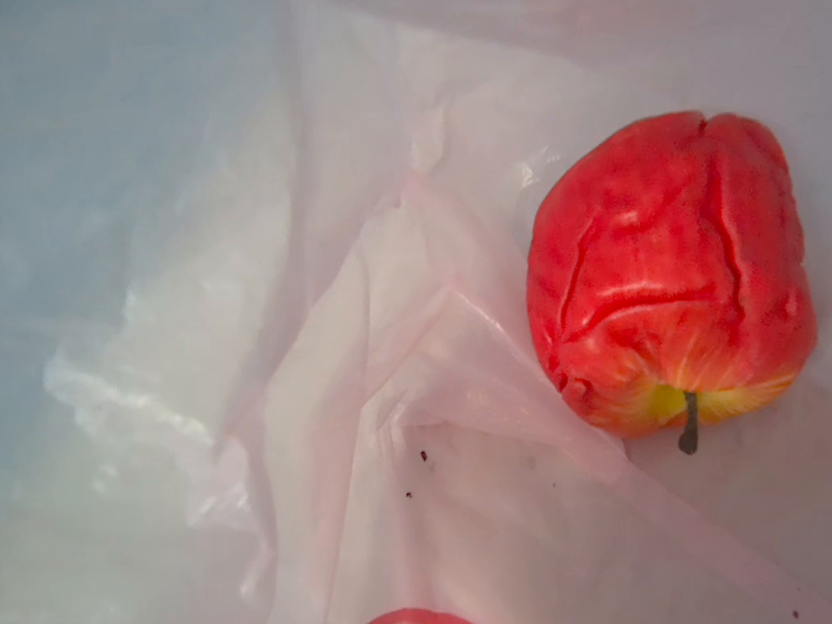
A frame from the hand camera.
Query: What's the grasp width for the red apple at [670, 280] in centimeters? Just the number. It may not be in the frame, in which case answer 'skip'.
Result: 6.0
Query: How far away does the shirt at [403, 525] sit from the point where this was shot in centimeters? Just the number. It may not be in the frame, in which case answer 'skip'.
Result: skip
